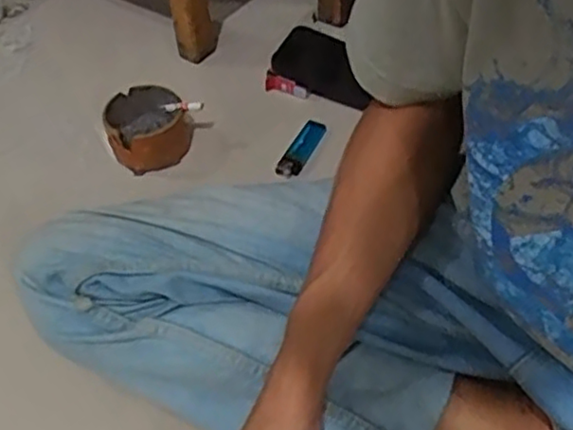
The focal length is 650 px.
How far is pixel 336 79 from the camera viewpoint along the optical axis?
87.2 centimetres

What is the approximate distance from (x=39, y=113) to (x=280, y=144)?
0.28 m

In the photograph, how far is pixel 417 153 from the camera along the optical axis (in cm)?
45.4

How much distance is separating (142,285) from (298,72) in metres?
0.47

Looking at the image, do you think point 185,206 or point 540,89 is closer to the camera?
point 540,89

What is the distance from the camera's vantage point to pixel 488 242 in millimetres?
398

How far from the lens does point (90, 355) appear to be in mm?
487

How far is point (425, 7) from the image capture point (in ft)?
1.26

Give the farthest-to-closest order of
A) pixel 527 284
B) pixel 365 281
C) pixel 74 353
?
pixel 74 353
pixel 365 281
pixel 527 284

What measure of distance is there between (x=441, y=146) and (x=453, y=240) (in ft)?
0.23

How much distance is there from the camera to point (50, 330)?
1.590 feet

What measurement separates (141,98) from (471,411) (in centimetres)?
46.8

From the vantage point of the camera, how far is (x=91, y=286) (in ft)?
1.51

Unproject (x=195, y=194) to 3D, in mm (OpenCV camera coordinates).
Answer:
(-72, -16, 513)

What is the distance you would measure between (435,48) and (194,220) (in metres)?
0.21

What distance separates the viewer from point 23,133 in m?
0.74

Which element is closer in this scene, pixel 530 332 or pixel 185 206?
pixel 530 332

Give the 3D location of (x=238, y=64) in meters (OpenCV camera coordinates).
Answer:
(-0.061, -0.190, 0.822)

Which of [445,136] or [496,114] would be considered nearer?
[496,114]

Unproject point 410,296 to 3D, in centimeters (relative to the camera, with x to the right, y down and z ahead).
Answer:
(9.0, 6.0, 47.0)

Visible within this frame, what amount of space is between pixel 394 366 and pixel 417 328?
0.03 metres

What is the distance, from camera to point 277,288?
478mm

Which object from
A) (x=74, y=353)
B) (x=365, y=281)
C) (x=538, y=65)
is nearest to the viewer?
(x=538, y=65)
